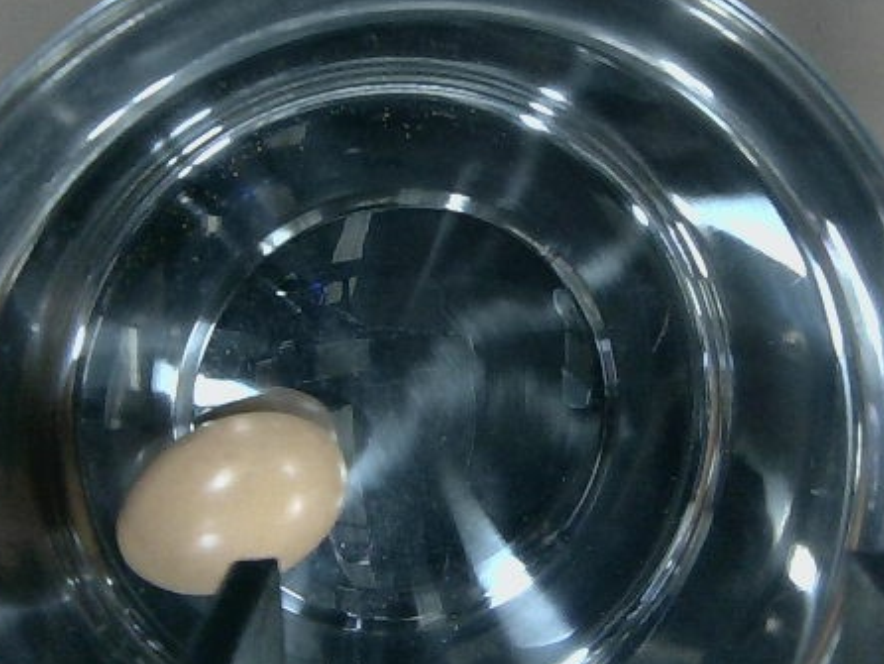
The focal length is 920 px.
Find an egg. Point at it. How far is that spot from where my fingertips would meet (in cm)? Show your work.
Where the fingertips would meet: pixel (553, 576), depth ~ 16.0 cm
Egg: pixel (250, 486), depth ~ 25.7 cm
Ahead = object depth - fingertip depth = 25.7 - 16.0 = 9.7 cm
Right of the fingertips ~ -7.8 cm
Down from the fingertips ~ 1.0 cm
Distance = sqrt(ahead**2 + right**2 + down**2) = sqrt(9.7**2 + (-7.8)**2 + 1.0**2) = 12.5 cm
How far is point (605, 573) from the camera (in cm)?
29.2
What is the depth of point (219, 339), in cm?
27.6
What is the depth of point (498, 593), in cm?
29.6
